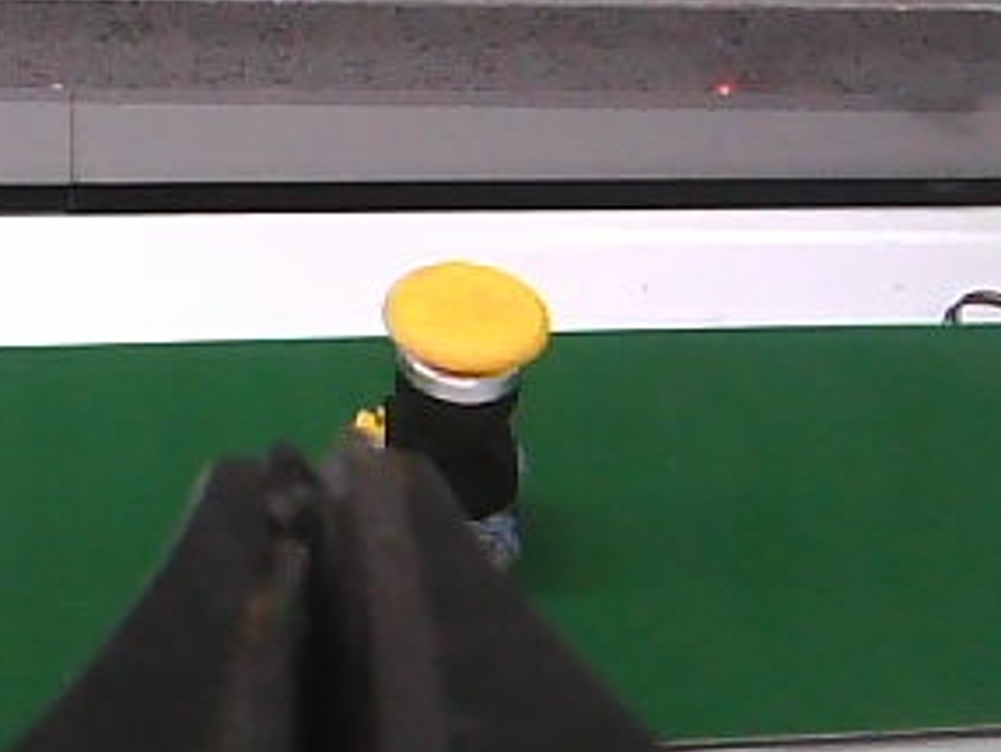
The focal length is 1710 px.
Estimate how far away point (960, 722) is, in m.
0.385
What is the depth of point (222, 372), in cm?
48.0
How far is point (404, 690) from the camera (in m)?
0.085
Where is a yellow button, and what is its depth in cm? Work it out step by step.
Location: (463, 320)
Endpoints: (386, 320), (547, 320)
Size in pixels = 547 - 386 = 161 px
Actual size ≈ 3.6 cm
Depth = focal length × actual size / size in pixels = 1710 × 3.6 / 161 = 38.2 cm
